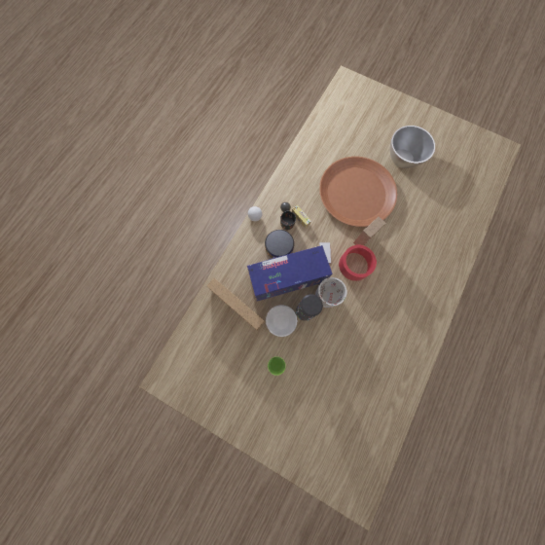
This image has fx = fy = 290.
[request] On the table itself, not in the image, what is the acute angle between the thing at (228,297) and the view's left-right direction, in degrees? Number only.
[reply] 40
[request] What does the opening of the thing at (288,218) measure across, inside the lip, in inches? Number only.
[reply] 1.7
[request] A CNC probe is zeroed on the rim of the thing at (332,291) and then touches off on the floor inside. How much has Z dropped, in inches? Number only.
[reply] 2.9
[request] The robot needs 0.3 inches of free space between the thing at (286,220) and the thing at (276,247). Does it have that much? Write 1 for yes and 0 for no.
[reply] 1
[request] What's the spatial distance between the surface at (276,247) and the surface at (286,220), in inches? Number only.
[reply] 4.3
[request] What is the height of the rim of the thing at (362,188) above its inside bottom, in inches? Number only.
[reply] 0.7
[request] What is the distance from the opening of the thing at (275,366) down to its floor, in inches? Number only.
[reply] 1.4
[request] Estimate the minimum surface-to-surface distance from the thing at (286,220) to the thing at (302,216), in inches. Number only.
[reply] 0.4
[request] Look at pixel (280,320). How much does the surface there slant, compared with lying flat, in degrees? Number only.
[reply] 0
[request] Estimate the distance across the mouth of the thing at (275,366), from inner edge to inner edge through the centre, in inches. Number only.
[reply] 1.7
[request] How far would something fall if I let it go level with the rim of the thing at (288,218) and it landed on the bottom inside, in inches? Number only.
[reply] 1.5
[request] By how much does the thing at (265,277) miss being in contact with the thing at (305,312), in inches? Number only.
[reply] 1.5
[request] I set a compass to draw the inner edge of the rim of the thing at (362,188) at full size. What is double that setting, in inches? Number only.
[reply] 9.1
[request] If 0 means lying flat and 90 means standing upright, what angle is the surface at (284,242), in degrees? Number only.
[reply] 0
